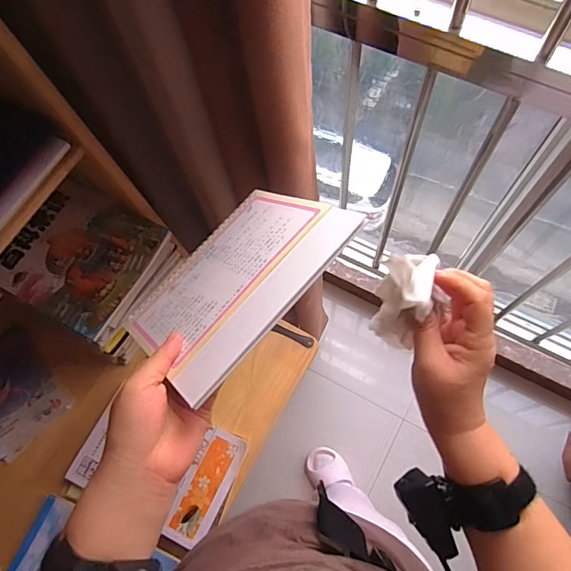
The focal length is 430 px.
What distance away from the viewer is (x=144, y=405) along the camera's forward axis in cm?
31.4

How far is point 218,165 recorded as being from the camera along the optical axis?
0.681m

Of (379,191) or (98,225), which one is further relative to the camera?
(379,191)

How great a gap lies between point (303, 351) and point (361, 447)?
2.209ft

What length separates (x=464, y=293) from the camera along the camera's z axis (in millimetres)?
321

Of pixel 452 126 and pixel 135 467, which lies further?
pixel 452 126

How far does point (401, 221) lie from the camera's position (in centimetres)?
122.3

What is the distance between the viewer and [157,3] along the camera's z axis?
1.440ft

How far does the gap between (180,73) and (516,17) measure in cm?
46.5

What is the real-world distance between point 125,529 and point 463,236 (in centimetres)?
114.0

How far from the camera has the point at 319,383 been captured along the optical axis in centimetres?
137.0

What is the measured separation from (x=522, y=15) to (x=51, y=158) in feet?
2.158

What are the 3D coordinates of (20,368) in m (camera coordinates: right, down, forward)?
(-0.492, 0.157, 0.807)

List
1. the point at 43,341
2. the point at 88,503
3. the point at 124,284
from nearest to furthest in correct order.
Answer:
1. the point at 88,503
2. the point at 124,284
3. the point at 43,341

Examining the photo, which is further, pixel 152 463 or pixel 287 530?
pixel 287 530

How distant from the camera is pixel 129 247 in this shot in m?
0.716

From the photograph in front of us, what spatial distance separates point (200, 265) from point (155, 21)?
0.840 feet

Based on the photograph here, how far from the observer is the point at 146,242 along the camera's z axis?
712 millimetres

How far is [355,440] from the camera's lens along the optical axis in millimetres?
1314

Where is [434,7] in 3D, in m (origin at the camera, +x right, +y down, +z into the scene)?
(0.202, -0.374, 0.596)

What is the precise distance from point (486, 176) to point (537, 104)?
25.2 cm

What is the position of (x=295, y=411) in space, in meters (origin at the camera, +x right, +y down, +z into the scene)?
(0.033, 0.408, 1.363)

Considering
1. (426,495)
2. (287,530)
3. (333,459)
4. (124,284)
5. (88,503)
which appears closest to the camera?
(88,503)
